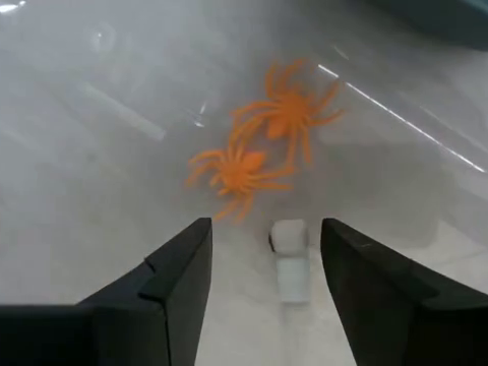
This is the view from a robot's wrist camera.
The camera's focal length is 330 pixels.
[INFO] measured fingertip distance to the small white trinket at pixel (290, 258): 13 mm.
